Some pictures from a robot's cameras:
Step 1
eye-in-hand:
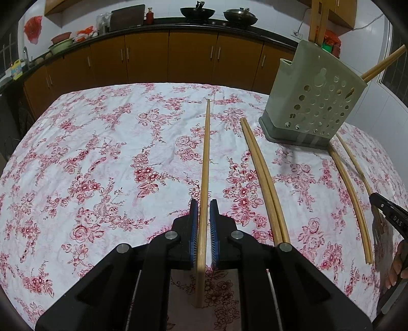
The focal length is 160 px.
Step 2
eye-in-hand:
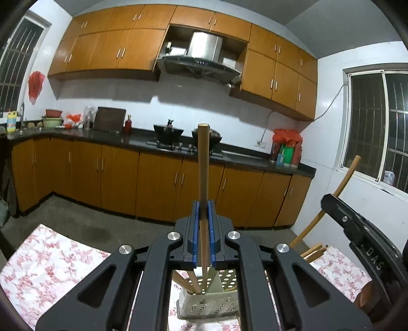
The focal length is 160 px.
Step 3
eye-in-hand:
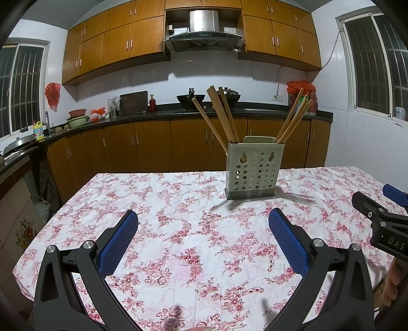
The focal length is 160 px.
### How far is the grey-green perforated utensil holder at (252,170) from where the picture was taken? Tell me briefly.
Maybe 13.9 inches.

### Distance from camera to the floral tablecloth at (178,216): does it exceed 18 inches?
no

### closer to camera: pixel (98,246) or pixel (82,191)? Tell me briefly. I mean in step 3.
That would be pixel (98,246).

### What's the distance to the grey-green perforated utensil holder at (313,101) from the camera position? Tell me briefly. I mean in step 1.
The grey-green perforated utensil holder at (313,101) sits about 5.8 inches away.

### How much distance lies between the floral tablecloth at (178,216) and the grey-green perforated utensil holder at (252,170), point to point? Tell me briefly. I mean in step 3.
~7.7 inches

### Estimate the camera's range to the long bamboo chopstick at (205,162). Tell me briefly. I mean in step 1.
6.4 inches, roughly.

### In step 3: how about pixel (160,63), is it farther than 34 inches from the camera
yes

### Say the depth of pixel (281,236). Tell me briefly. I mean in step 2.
Somewhere near 62.7 inches.

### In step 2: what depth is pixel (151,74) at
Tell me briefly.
I'd estimate 54.4 inches.

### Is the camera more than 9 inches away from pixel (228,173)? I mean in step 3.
yes

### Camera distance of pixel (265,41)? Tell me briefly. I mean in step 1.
Roughly 35.6 inches.

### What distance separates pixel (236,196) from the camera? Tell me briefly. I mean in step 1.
5.6 inches.

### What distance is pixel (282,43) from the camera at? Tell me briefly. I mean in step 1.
About 35.6 inches.

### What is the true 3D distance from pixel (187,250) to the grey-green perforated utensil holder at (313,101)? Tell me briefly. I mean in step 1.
Around 8.0 inches, point to point.

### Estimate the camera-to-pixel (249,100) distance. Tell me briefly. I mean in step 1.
Somewhere near 10.7 inches.

